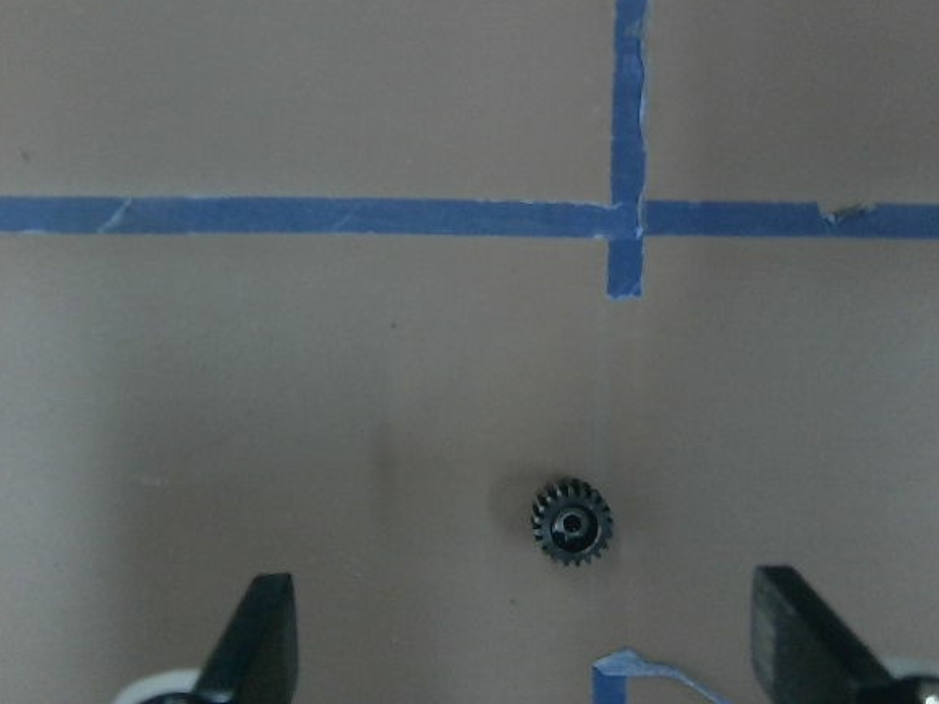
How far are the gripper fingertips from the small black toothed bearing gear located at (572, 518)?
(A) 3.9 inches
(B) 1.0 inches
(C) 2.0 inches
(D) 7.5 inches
C
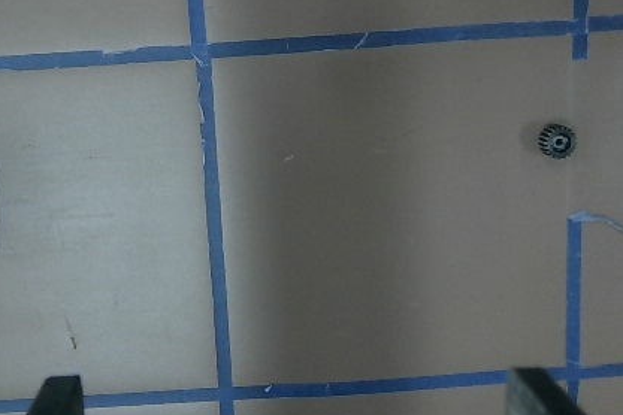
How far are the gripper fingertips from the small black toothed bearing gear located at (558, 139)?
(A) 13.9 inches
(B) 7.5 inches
A
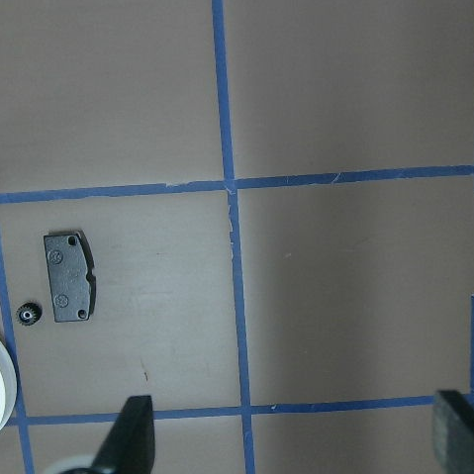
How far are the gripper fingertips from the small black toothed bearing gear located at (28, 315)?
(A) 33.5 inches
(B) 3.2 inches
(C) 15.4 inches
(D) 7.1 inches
C
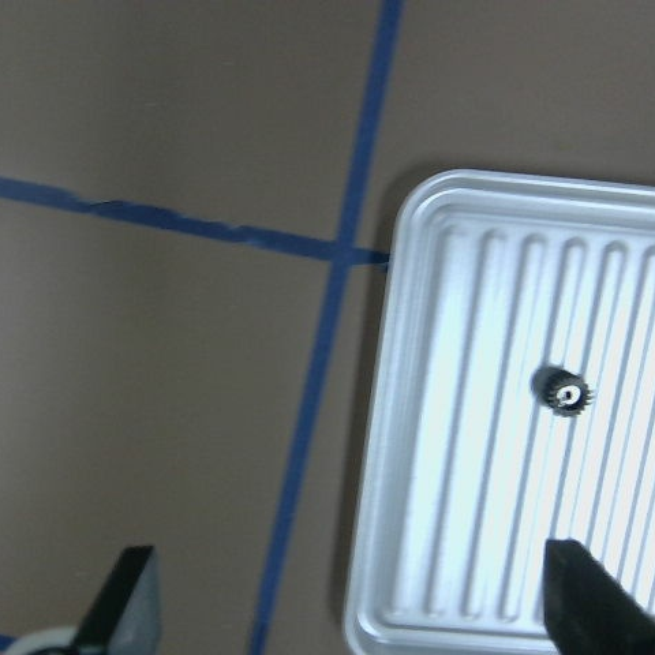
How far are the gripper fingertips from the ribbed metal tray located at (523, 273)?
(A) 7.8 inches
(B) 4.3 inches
A
